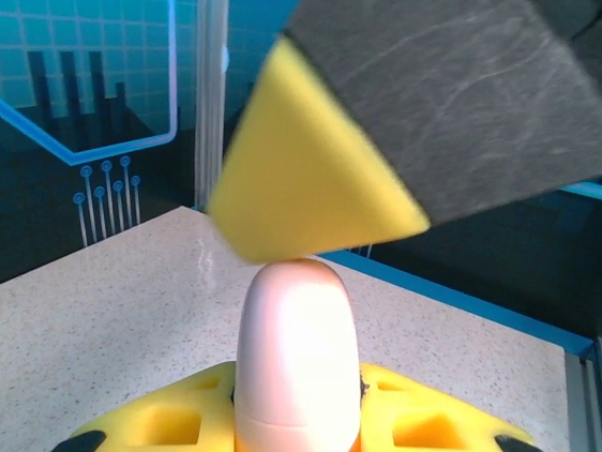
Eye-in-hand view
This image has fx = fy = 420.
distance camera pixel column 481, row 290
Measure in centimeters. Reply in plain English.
67.7 centimetres from the camera.
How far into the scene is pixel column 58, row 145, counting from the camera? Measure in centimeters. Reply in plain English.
It's about 58.1 centimetres away.
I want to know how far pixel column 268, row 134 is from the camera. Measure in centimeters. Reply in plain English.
Roughly 6.3 centimetres from the viewpoint.
